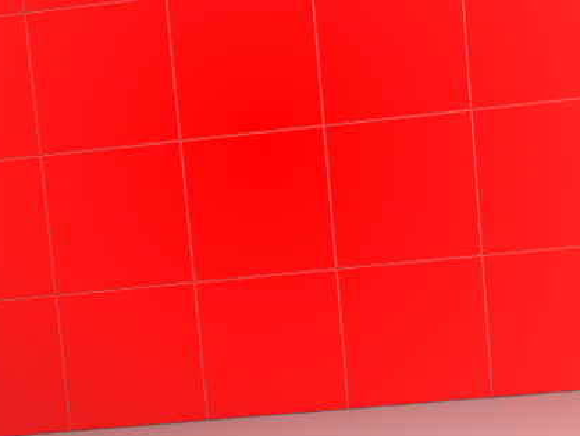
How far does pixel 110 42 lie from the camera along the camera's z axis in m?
4.30

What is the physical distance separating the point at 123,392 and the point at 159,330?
260 millimetres

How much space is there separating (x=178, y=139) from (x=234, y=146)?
0.64ft

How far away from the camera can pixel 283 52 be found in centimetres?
432

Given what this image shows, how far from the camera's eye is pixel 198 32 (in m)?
4.31

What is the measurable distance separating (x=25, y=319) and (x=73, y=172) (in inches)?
22.0

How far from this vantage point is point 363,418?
423 centimetres

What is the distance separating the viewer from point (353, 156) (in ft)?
14.3

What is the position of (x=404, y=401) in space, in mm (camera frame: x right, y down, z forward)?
(399, 648, 4396)

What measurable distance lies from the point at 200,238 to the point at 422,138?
2.74 ft

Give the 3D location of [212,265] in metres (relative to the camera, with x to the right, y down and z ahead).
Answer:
(-0.27, 0.17, 4.36)

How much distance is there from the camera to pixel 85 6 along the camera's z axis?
4.29 metres

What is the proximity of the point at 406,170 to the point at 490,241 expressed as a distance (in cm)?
38

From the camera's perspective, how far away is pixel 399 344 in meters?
4.38

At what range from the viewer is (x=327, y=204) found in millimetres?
4350

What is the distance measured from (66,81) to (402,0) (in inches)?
46.7

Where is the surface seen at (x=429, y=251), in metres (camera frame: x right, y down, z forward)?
(0.48, 0.12, 4.37)

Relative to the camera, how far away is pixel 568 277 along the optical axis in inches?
173
